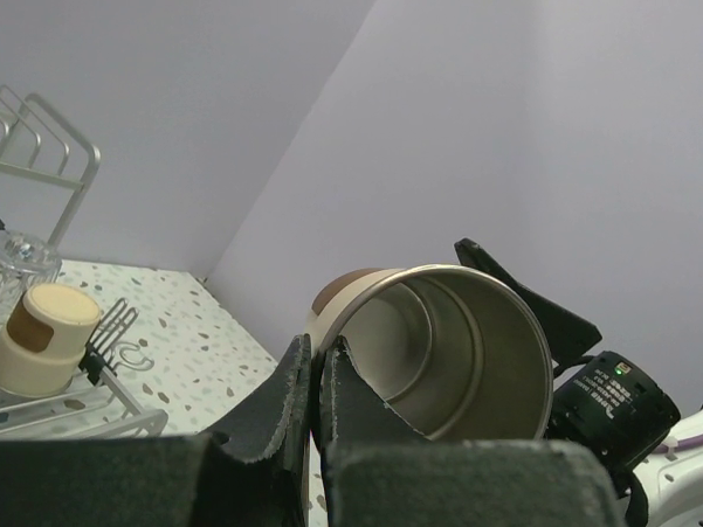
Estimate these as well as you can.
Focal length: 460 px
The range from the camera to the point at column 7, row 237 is 17.5 in.
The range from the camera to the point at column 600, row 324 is 26.6 in.
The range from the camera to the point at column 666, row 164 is 25.9 in.
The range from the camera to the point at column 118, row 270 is 31.5 in.
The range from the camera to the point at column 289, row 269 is 36.8 in.
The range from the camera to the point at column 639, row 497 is 12.2 in.
